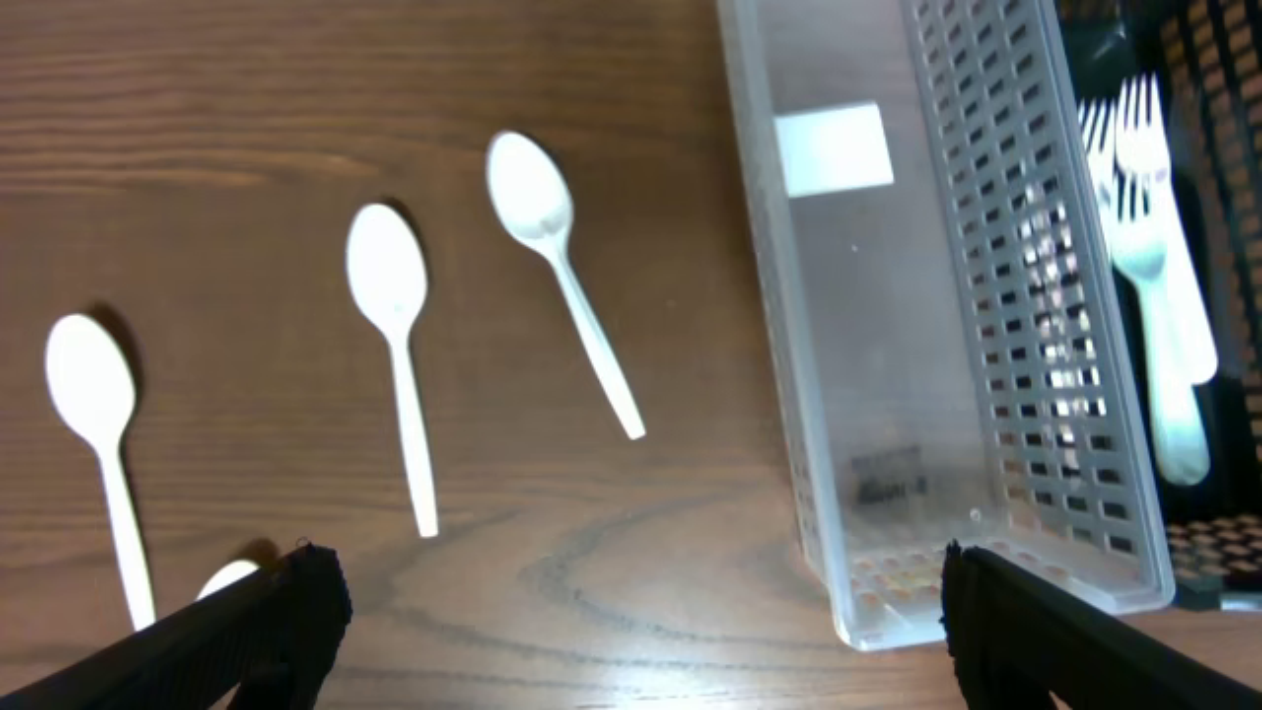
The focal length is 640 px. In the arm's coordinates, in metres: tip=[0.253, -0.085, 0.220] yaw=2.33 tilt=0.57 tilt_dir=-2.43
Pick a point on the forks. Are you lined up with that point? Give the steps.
Forks: pixel (1156, 257)
Going straight down, the gripper lands at: (619, 474)
Offset right in the image ≈ 0.274 m
Offset up in the image ≈ 0.113 m
Image right, in the arm's axes = (cos(yaw), sin(yaw)) = (cos(2.33), sin(2.33)) = (-0.688, 0.725)
Image up, in the arm's axes = (-sin(yaw), cos(yaw)) = (-0.725, -0.688)
Move = offset right × image right + offset up × image up = 0.274 × (-0.688, 0.725) + 0.113 × (-0.725, -0.688) = (-0.270, 0.121) m
Goal = tip + move = (0.253, -0.085) + (-0.270, 0.121) = (-0.017, 0.036) m
Distance to move = √((-0.270)² + 0.121²) = 0.296 m
Lined up (within 0.02 m)? 0.296 ≥ 0.02, so no
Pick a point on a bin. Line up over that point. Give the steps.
Bin: pixel (947, 314)
Going straight down, the gripper lands at: (619, 474)
Offset right in the image ≈ 0.171 m
Offset up in the image ≈ 0.084 m
Image right, in the arm's axes = (cos(yaw), sin(yaw)) = (cos(2.33), sin(2.33)) = (-0.688, 0.725)
Image up, in the arm's axes = (-sin(yaw), cos(yaw)) = (-0.725, -0.688)
Move = offset right × image right + offset up × image up = 0.171 × (-0.688, 0.725) + 0.084 × (-0.725, -0.688) = (-0.179, 0.066) m
Goal = tip + move = (0.253, -0.085) + (-0.179, 0.066) = (0.074, -0.019) m
Distance to move = √((-0.179)² + 0.066²) = 0.191 m
Lined up to begin with (within 0.02 m)? 0.191 ≥ 0.02, so no
